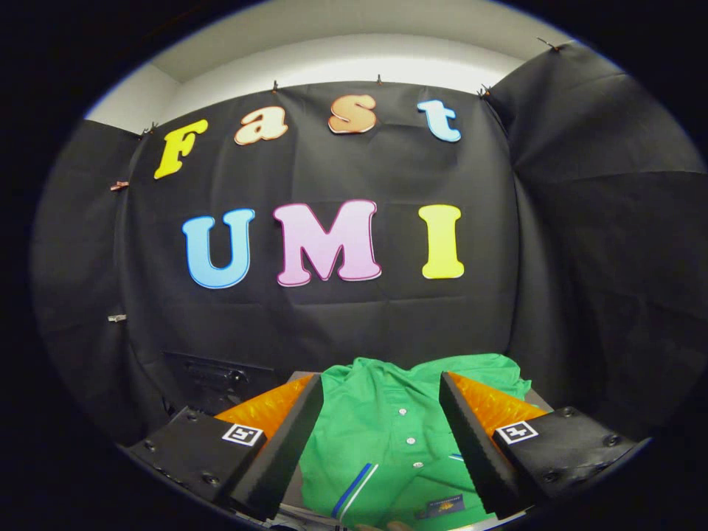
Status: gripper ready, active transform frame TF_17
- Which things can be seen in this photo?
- Colorful letters, black cloth, a green shirt, clips, gripper fingers
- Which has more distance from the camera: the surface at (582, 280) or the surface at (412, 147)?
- The surface at (412, 147).
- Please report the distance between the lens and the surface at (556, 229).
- Roughly 0.577 metres.
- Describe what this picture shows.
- A gripper with black and orange fingers is held over a green shirt, with colorful letters spelling "Fast UMI" on a black cloth backdrop.
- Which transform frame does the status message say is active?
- The active transform frame is TF_17.
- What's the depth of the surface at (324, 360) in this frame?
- Roughly 0.771 metres.
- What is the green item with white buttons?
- A shirt
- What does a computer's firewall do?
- A firewall monitors network traffic and blocks connections that are not allowed.
